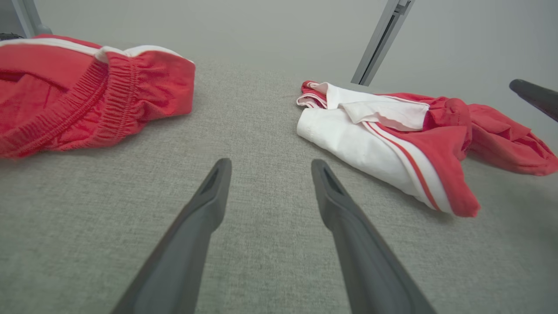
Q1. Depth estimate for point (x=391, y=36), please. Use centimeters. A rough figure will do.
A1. ~60 cm

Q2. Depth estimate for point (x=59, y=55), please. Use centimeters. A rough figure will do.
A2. ~17 cm

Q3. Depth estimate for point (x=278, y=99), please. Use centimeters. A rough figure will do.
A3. ~27 cm

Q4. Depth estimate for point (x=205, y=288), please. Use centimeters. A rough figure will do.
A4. ~11 cm

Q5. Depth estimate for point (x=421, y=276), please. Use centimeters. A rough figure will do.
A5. ~14 cm

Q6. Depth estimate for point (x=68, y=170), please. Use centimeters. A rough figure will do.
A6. ~14 cm

